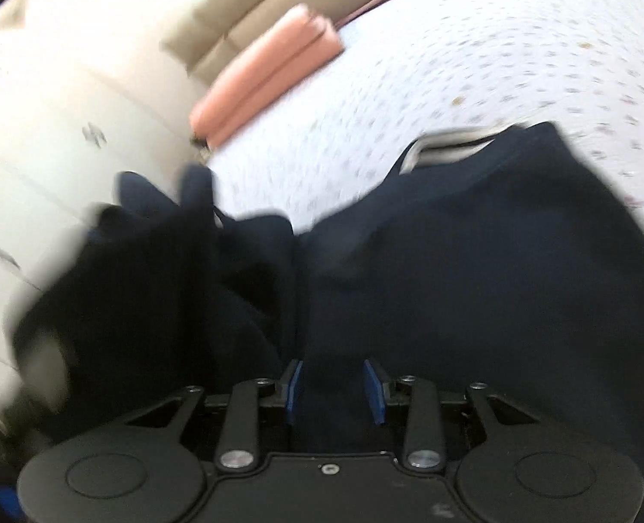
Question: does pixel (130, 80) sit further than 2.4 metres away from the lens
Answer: No.

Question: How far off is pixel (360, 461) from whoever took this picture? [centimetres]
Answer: 6 centimetres.

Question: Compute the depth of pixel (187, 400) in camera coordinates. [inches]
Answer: 3 inches.

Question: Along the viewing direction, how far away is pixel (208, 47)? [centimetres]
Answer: 127 centimetres.

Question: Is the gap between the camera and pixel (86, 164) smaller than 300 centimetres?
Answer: Yes.

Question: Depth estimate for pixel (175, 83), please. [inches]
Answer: 62 inches.

